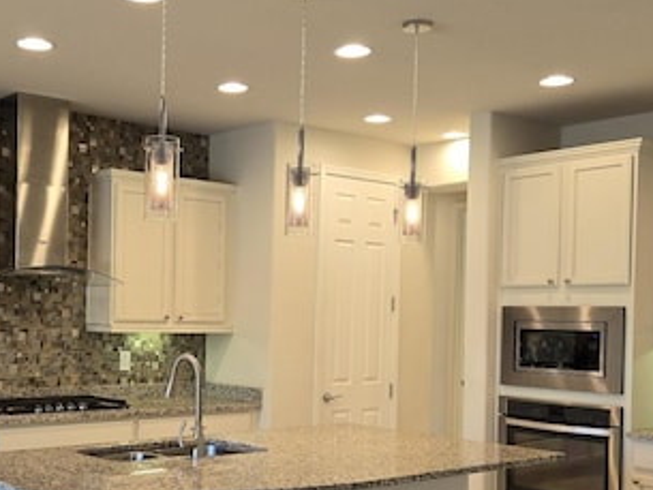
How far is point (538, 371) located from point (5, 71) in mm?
3390

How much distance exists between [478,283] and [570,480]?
1.26m

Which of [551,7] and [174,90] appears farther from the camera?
[174,90]

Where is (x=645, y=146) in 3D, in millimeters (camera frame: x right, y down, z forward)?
(1674, -506, 5212)

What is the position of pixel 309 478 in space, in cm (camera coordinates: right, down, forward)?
(-6, 77, 299)

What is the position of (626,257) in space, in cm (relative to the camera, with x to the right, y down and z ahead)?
(158, 8, 516)

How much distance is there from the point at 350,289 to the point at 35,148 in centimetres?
230

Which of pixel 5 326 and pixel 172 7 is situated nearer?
pixel 172 7

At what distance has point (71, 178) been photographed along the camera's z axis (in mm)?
5596

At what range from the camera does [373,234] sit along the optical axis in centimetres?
645

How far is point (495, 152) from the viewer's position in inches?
226

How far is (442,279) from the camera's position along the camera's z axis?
6961 mm

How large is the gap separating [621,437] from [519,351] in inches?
30.4

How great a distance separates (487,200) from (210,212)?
173cm

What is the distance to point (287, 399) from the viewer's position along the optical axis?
232 inches

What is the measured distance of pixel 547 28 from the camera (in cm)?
414

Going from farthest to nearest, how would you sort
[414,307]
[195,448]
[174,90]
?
[414,307]
[174,90]
[195,448]

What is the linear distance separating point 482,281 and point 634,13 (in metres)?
2.10

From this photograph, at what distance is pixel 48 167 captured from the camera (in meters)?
5.18

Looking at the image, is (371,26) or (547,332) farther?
(547,332)

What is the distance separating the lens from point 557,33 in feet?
13.8

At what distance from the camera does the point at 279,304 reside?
5.87 meters

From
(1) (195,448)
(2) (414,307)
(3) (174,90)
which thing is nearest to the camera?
(1) (195,448)
